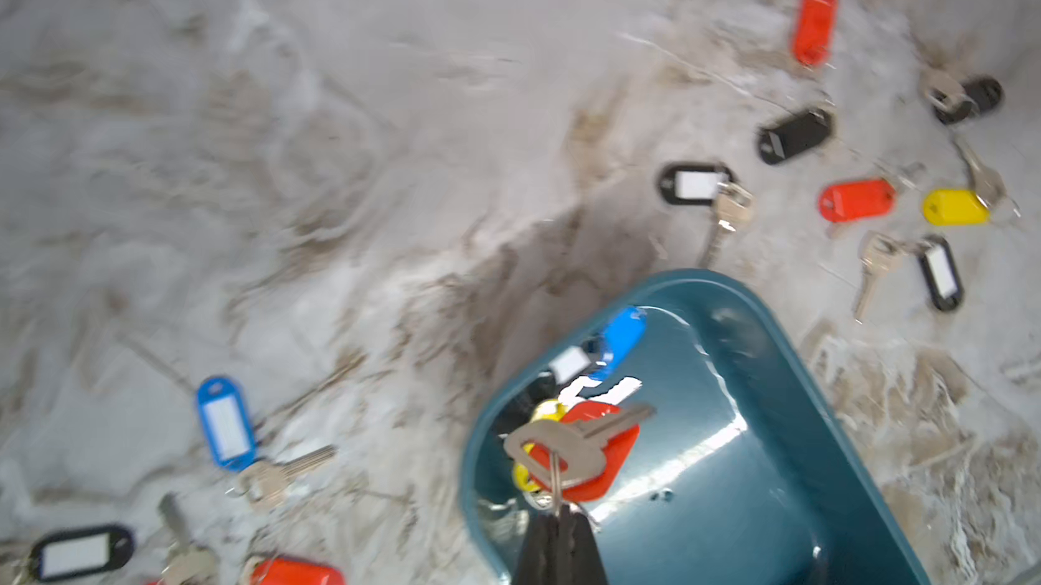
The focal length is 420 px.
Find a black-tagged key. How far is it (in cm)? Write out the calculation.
Pixel: (806, 129)
Edge pixels: (758, 150), (833, 119)
Apparent size = sqrt((833 - 758)**2 + (150 - 119)**2) = 81 px
Physical size ~ 5.0 cm
Distance = focal length * physical size / apparent size = 420 * 5.0 / 81 = 25.9 cm
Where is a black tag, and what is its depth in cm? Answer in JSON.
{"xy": [690, 183], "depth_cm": 25.0}
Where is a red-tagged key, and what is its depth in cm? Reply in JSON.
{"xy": [819, 4], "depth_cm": 25.5}
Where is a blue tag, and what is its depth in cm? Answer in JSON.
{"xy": [221, 401], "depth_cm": 22.6}
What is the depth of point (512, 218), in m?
0.242
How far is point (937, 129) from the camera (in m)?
0.271
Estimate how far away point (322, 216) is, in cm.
23.0
